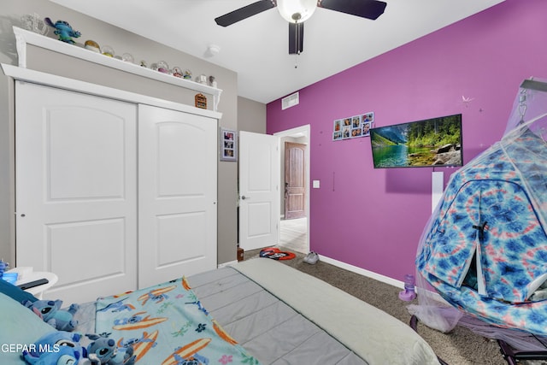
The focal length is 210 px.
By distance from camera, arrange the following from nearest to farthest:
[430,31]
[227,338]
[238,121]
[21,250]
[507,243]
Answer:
[227,338]
[507,243]
[21,250]
[430,31]
[238,121]

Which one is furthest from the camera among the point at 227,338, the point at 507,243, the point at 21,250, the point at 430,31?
the point at 430,31

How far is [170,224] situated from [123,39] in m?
1.99

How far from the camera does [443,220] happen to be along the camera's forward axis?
124cm

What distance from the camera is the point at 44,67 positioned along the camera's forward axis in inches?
70.7

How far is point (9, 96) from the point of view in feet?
5.37

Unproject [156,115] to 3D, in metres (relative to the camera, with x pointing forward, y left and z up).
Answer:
(2.29, 1.26, 0.72)

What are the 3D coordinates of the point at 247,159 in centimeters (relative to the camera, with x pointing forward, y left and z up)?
(360, 44, 39)

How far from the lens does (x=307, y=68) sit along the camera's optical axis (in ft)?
9.55

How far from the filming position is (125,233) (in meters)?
2.12

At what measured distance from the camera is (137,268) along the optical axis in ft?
7.19

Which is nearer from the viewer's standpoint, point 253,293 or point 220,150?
point 253,293

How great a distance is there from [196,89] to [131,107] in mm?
781

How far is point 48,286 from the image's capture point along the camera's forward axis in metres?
1.24

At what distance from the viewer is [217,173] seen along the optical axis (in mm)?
2814

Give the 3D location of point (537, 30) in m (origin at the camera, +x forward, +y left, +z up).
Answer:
(1.65, -2.05, 1.19)

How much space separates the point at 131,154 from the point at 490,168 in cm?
281

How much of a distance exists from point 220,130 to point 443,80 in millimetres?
2540

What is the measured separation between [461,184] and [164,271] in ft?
8.97

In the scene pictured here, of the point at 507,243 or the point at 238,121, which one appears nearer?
the point at 507,243

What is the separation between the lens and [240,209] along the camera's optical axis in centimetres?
351

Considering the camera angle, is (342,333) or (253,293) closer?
(342,333)

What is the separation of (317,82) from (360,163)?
1479 millimetres
